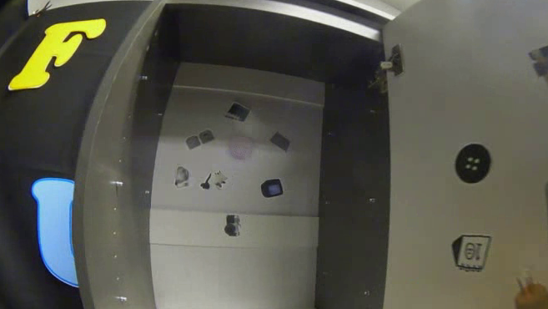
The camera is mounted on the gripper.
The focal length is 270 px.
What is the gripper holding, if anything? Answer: Nothing that can be seen
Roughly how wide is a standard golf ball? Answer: About 43 millimetres
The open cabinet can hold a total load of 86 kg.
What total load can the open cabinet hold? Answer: 86 kg
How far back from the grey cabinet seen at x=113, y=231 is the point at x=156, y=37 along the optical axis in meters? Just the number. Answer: 0.065
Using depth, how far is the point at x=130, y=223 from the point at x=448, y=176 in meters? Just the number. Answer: 0.433
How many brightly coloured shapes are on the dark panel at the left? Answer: There are two brightly coloured shapes.
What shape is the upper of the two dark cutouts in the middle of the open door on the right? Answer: Round, like a button
